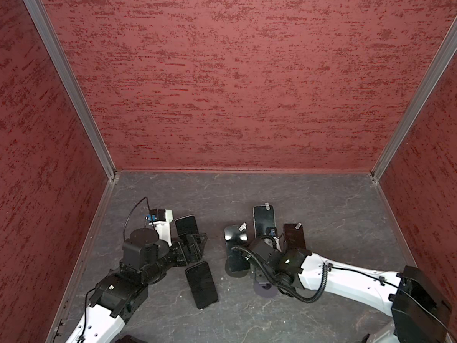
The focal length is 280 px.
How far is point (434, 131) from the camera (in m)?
0.927
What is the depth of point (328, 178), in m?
1.220
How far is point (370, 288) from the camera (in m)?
0.482
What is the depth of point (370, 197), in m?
1.155
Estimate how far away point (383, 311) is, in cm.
48.3
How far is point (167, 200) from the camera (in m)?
1.139
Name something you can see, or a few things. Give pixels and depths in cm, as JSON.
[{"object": "black phone", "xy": [183, 226], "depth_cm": 91.2}, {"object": "dark round centre stand", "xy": [238, 274], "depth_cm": 92.4}]
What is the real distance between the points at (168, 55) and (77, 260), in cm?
78.2
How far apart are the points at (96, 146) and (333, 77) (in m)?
0.937
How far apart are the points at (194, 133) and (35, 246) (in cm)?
64.9
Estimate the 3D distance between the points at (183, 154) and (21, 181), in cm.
59.1
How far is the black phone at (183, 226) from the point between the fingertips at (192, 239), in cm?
16.8
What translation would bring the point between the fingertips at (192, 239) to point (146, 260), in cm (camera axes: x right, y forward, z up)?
-6.5, -19.4, -1.5
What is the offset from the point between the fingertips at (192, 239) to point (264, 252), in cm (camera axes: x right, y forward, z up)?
18.3, -9.1, -1.8
